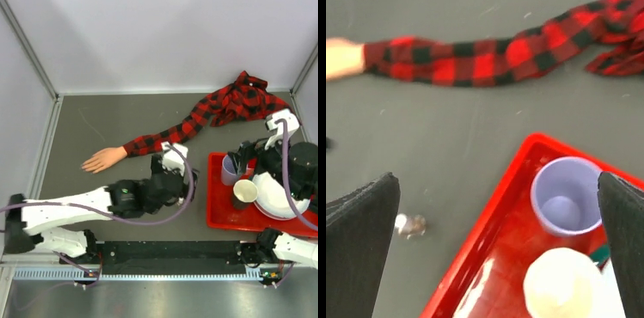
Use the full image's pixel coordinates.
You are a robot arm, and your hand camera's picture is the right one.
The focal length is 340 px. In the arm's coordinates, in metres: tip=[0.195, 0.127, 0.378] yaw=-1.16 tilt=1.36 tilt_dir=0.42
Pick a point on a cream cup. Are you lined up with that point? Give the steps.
Cream cup: pixel (561, 290)
Going straight down, the gripper lands at: (514, 269)
Error right in the picture ≈ 0.052 m
Error up in the picture ≈ -0.033 m
Picture right, in the arm's axes = (cos(yaw), sin(yaw)) = (cos(-1.16), sin(-1.16)) = (0.399, -0.917)
Picture up, in the arm's axes = (-sin(yaw), cos(yaw)) = (0.917, 0.399)
Move = error right × picture right + error up × picture up = 0.052 × (0.399, -0.917) + (-0.033) × (0.917, 0.399) = (-0.010, -0.061) m
New position = tip + move = (0.195, 0.127) + (-0.010, -0.061) = (0.185, 0.066) m
Length of the move = √((-0.010)² + (-0.061)²) = 0.062 m
Lined up (within 0.02 m)? 0.062 ≥ 0.02, so no
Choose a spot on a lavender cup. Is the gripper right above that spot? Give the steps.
Lavender cup: pixel (566, 196)
Going straight down, the gripper lands at: (514, 269)
Error right in the picture ≈ 0.072 m
Error up in the picture ≈ 0.086 m
Picture right, in the arm's axes = (cos(yaw), sin(yaw)) = (cos(-1.16), sin(-1.16)) = (0.399, -0.917)
Picture up, in the arm's axes = (-sin(yaw), cos(yaw)) = (0.917, 0.399)
Move = error right × picture right + error up × picture up = 0.072 × (0.399, -0.917) + 0.086 × (0.917, 0.399) = (0.108, -0.032) m
New position = tip + move = (0.195, 0.127) + (0.108, -0.032) = (0.303, 0.095) m
Length of the move = √(0.108² + (-0.032)²) = 0.113 m
Lined up (within 0.02 m)? 0.113 ≥ 0.02, so no
